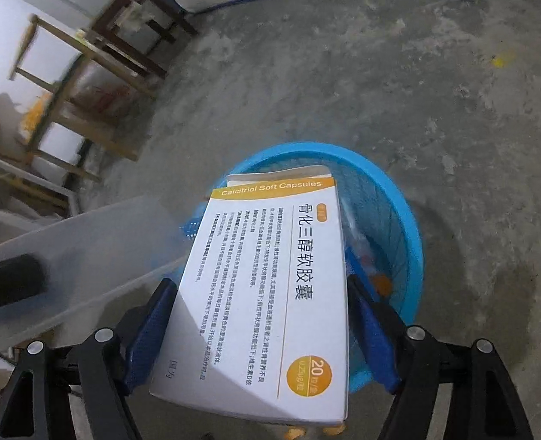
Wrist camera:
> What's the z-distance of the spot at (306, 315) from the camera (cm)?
About 8.9 cm.
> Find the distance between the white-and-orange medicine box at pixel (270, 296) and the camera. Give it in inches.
Maybe 3.8 in.
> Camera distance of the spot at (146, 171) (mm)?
Maybe 800 mm.
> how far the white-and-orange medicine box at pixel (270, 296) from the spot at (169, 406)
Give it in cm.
Close to 61.3 cm.
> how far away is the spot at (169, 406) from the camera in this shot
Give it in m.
0.480 m or so.
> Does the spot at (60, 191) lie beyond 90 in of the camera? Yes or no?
No
